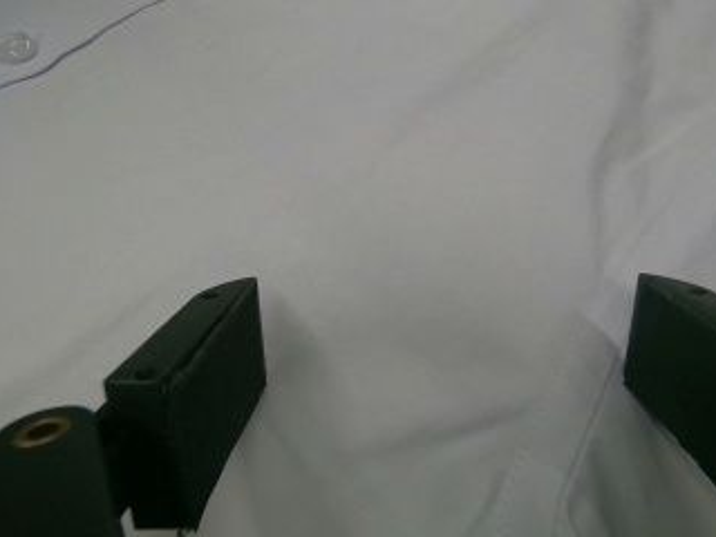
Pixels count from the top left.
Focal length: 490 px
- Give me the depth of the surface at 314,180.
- 13 cm.
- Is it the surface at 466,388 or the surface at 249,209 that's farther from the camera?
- The surface at 249,209.
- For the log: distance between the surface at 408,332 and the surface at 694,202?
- 8 cm.
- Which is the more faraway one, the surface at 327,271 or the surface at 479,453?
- The surface at 327,271.
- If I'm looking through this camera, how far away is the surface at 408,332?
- 11 cm.
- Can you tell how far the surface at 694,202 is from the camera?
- 12 cm.
